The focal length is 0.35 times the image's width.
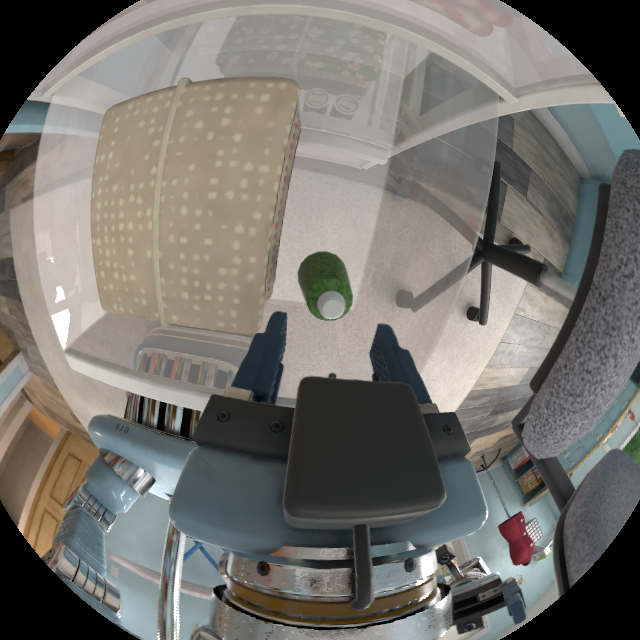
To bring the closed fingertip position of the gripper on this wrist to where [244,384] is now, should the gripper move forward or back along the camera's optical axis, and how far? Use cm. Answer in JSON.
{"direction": "back", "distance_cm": 7.0}

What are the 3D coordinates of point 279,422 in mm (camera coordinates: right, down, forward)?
(-13, 32, 64)

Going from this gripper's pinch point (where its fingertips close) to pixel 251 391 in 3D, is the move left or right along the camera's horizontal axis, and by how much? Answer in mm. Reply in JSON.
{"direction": "left", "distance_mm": 36}

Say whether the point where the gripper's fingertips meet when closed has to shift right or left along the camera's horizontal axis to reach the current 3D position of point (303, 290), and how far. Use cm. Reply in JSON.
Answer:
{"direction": "left", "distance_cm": 2.5}

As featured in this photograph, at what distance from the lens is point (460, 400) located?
2.994 ft

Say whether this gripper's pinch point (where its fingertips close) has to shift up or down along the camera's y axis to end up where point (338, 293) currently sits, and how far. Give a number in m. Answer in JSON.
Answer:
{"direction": "up", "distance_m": 0.035}

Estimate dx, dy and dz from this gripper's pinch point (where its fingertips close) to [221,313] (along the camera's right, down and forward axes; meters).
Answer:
(-0.091, -0.016, 0.018)

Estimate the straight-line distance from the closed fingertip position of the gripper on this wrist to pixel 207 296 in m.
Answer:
0.106

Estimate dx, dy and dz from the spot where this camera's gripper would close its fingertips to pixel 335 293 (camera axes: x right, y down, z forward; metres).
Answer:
(0.006, -0.034, 0.041)

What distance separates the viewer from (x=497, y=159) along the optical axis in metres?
0.404

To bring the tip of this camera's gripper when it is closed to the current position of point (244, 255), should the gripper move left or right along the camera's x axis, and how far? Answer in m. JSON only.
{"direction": "left", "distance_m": 0.064}

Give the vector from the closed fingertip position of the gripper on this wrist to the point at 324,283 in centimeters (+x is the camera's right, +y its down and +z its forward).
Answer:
(-0.3, -4.4, 4.6)

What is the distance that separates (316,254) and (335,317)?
0.100m

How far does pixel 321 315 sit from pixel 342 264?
82 mm

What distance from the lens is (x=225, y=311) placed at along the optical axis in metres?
0.175

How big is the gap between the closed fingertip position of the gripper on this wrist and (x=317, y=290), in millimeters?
61

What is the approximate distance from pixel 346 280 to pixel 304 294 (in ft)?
0.150

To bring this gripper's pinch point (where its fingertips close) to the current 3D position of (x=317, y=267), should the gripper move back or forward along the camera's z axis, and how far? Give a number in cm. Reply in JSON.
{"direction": "forward", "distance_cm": 7.3}

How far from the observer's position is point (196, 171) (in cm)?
11.9

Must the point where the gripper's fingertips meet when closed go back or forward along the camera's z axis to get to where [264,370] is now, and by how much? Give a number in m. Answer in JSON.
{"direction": "back", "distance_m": 0.060}
